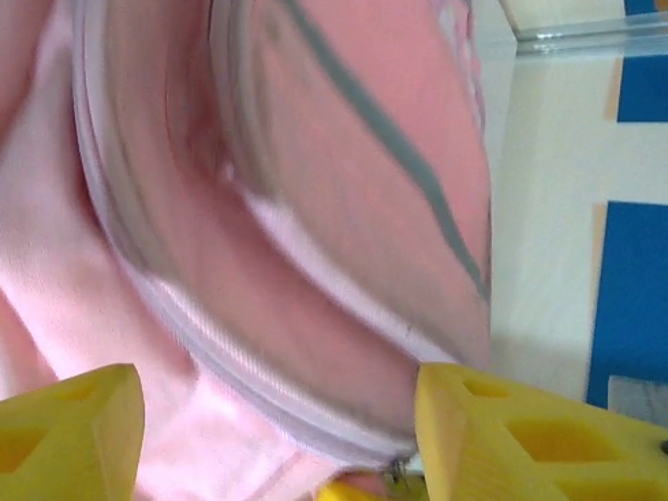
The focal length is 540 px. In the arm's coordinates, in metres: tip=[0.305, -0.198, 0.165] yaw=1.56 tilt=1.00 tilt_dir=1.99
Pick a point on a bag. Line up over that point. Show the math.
Bag: pixel (88, 124)
Going straight down, the gripper lands at: (92, 332)
Offset right in the picture ≈ -0.002 m
Offset up in the picture ≈ 0.048 m
Picture right, in the arm's axes = (cos(yaw), sin(yaw)) = (cos(1.56), sin(1.56)) = (0.011, 1.000)
Picture up, in the arm's axes = (-sin(yaw), cos(yaw)) = (-1.000, 0.011)
Move = offset right × picture right + offset up × picture up = -0.002 × (0.011, 1.000) + 0.048 × (-1.000, 0.011) = (-0.048, -0.001) m
New position = tip + move = (0.305, -0.198) + (-0.048, -0.001) = (0.257, -0.199) m
Length of the move = √((-0.048)² + (-0.001)²) = 0.048 m
Lined up already (within 0.02 m)? 0.048 ≥ 0.02, so no
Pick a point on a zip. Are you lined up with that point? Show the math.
Zip: pixel (325, 430)
Going straight down, the gripper lands at: (92, 332)
Offset right in the picture ≈ 0.054 m
Offset up in the picture ≈ -0.039 m
Picture right, in the arm's axes = (cos(yaw), sin(yaw)) = (cos(1.56), sin(1.56)) = (0.011, 1.000)
Picture up, in the arm's axes = (-sin(yaw), cos(yaw)) = (-1.000, 0.011)
Move = offset right × picture right + offset up × picture up = 0.054 × (0.011, 1.000) + (-0.039) × (-1.000, 0.011) = (0.040, 0.054) m
New position = tip + move = (0.305, -0.198) + (0.040, 0.054) = (0.345, -0.144) m
Length of the move = √(0.040² + 0.054²) = 0.067 m
Lined up (within 0.02 m)? 0.067 ≥ 0.02, so no
